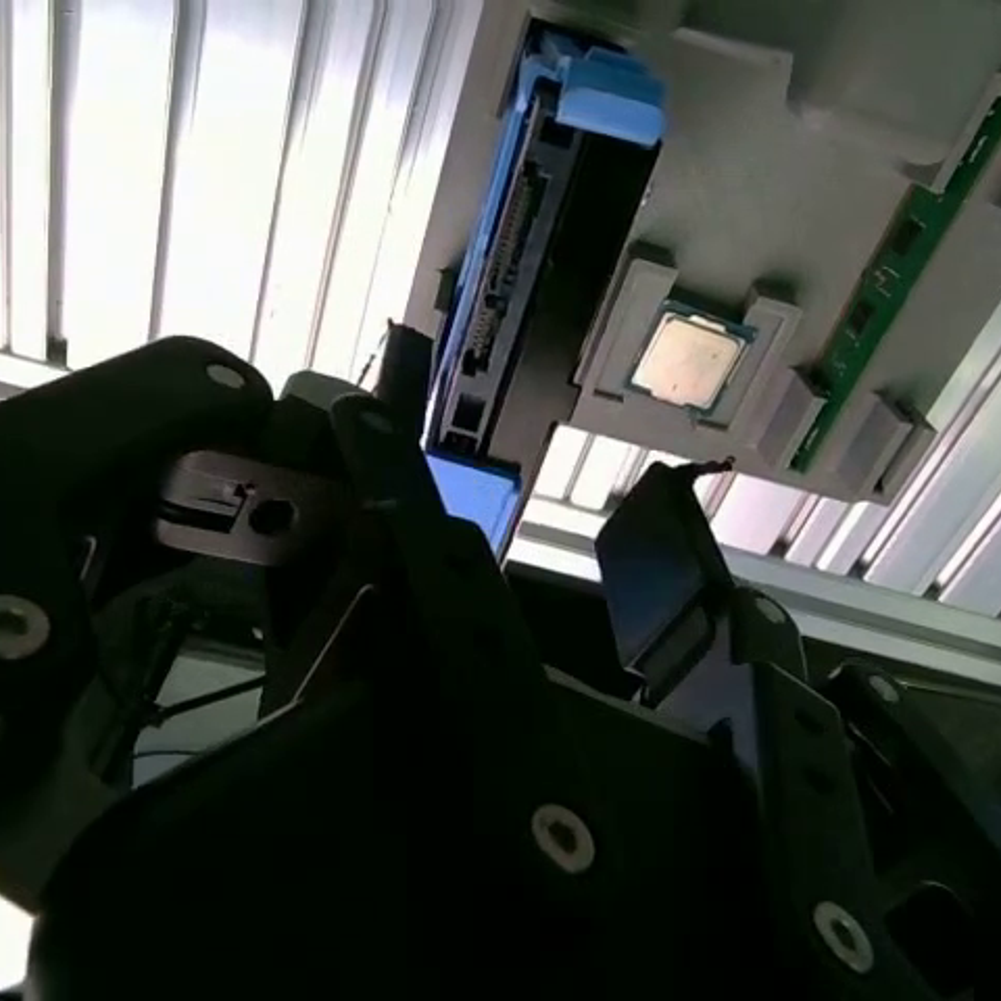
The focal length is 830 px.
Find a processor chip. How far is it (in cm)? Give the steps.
Location: (689, 359)
Endpoints: (669, 401), (707, 322)
Apparent size = √((707 − 669)² + (401 − 322)²) = 88 px
Physical size ≈ 3.2 cm
Distance = focal length × physical size / apparent size = 830 × 3.2 / 88 = 30.2 cm
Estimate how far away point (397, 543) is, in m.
0.090
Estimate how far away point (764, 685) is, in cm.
9.7
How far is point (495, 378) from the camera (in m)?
0.161
